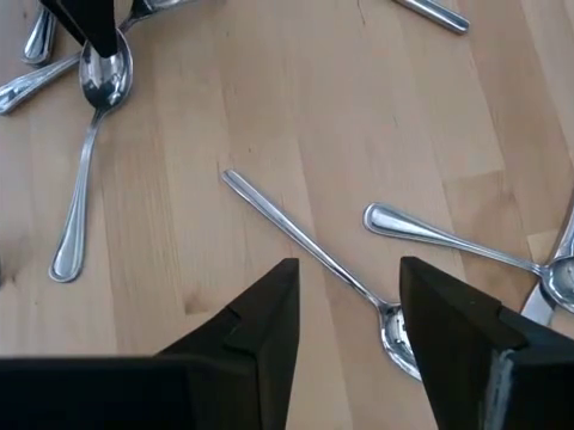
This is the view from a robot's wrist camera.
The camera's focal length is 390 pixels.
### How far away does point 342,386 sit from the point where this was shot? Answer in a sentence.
It's about 24.4 centimeters away.

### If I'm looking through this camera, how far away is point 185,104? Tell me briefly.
Close to 28.4 centimeters.

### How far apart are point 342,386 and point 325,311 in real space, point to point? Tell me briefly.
Approximately 4.8 centimeters.

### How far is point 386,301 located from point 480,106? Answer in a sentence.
They're about 15.5 centimeters apart.

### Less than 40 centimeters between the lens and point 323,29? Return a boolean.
True

